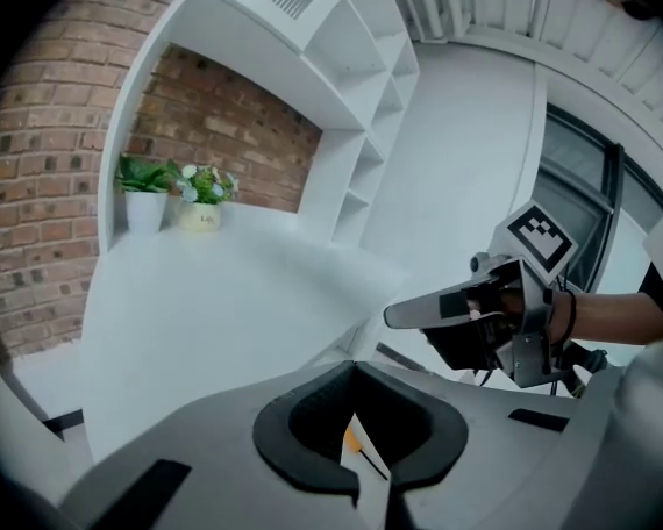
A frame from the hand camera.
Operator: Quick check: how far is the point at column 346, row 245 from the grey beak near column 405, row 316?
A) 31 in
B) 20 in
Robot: A
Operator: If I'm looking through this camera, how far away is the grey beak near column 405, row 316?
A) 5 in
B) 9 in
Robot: A
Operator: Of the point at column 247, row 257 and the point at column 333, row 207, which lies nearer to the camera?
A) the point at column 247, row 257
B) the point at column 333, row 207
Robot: A
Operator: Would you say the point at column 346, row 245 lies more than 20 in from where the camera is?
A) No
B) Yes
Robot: B
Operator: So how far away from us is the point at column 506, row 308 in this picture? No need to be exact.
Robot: 4 in
